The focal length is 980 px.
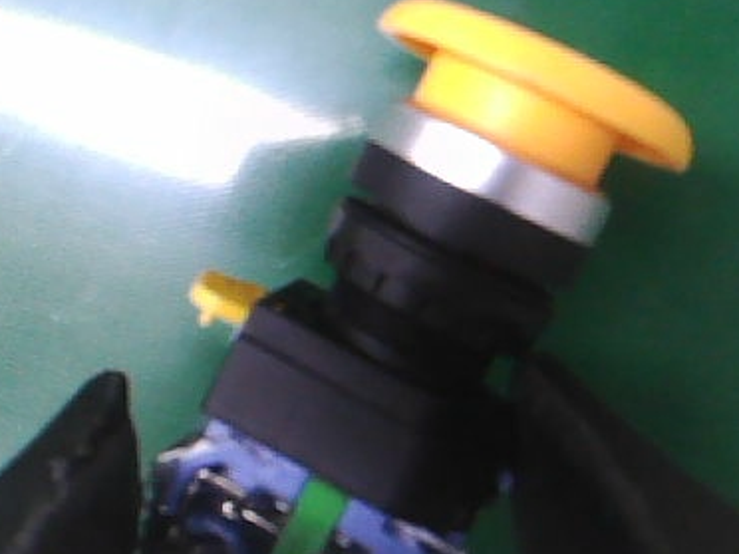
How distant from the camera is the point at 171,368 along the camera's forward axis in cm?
16.6

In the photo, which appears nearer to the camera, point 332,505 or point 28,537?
point 28,537

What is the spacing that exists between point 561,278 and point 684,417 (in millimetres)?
68

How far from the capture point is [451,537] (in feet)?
0.360

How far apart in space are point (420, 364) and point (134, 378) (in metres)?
0.074

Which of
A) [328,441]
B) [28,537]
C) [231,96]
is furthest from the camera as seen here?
[231,96]

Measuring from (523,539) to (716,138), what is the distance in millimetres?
81

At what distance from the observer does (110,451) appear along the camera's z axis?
99 millimetres

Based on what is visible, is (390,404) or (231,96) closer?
(390,404)

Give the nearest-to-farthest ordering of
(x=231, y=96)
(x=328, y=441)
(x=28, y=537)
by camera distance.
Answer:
(x=28, y=537)
(x=328, y=441)
(x=231, y=96)

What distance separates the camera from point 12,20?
0.158 meters

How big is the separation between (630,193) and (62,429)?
103 millimetres

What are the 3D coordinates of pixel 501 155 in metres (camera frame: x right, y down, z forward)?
(0.014, -0.013, 0.105)

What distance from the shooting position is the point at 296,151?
162 mm

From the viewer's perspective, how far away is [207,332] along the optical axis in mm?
165

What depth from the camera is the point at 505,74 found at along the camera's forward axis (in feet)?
0.351

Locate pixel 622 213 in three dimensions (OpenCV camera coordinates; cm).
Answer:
(4.2, -1.1, 16.4)

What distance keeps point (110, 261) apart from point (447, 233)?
0.077m

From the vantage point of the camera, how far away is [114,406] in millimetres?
103

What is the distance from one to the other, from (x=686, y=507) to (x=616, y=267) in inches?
3.30

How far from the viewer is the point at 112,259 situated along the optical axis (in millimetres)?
163

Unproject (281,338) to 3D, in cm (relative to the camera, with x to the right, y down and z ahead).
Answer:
(-1.0, 0.7, 10.7)

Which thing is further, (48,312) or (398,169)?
(48,312)
